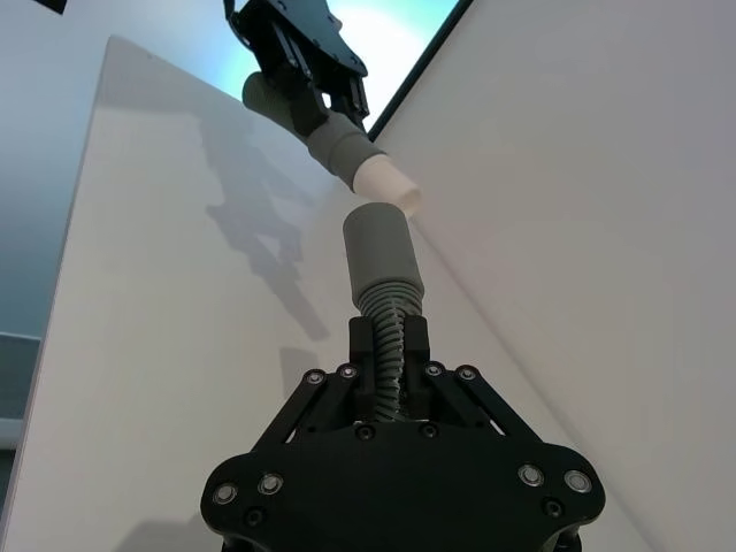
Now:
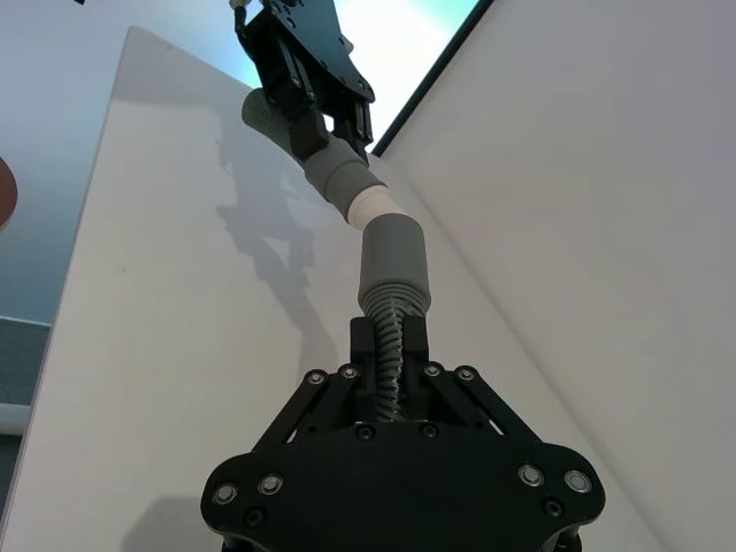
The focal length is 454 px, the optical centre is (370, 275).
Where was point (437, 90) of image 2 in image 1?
[418, 88]
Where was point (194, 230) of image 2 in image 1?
[185, 230]
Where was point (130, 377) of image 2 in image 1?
[130, 371]
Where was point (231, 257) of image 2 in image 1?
[223, 255]
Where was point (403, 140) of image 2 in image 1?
[386, 139]
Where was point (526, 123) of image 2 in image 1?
[506, 117]
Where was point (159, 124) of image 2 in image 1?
[145, 129]
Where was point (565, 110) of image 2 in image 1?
[543, 103]
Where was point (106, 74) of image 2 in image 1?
[87, 83]
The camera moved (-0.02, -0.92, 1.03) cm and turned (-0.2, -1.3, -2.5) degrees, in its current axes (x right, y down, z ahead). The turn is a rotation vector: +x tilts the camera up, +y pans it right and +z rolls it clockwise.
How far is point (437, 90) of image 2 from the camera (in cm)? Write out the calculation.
In image 1: (418, 88)
Lens distortion: small
With the camera's turn undone = (418, 88) rotated by (0.2, 1.3, 2.5) degrees = (437, 88)
Shift in y = 88 - 90 = -2 px, too small to triangulate
Depth: about 102.2 cm
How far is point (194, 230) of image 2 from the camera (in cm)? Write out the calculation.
In image 1: (185, 230)
Lens distortion: small
With the camera's turn undone = (185, 230) rotated by (0.2, 1.3, 2.5) degrees = (199, 221)
Shift in y = 221 - 230 = -9 px, too small to triangulate
Depth: about 38.5 cm
